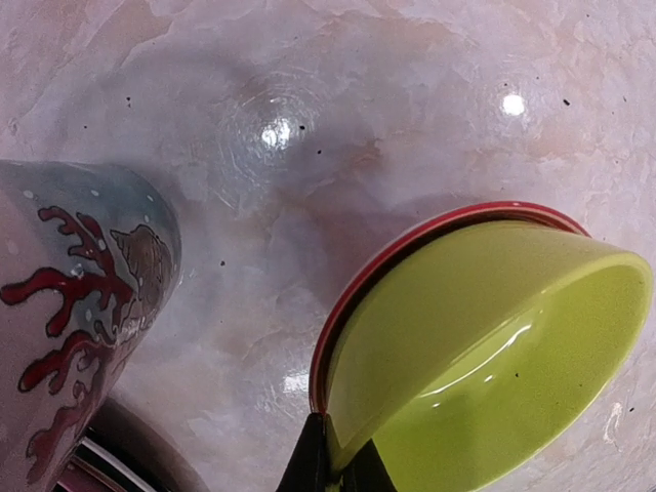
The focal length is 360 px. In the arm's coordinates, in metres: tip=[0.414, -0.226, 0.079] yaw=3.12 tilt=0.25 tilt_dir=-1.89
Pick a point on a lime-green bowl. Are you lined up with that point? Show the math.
Lime-green bowl: pixel (428, 351)
Spot straight below the gripper: (320, 326)
Offset right in the picture ≈ 0.016 m
Offset up in the picture ≈ 0.038 m (measured parallel to the ground, though from here the point appears below the landing spot)
Picture right, in the arm's axes = (cos(yaw), sin(yaw)) = (cos(3.12), sin(3.12)) = (-1.000, 0.022)
Picture up, in the arm's axes = (-sin(yaw), cos(yaw)) = (-0.022, -1.000)
Move = offset right × picture right + offset up × picture up = 0.016 × (-1.000, 0.022) + 0.038 × (-0.022, -1.000) = (-0.017, -0.038) m
New position = tip + move = (0.414, -0.226) + (-0.017, -0.038) = (0.397, -0.264) m
Length of the move = √((-0.017)² + (-0.038)²) = 0.042 m
Lined up (within 0.02 m)? 0.042 ≥ 0.02, so no
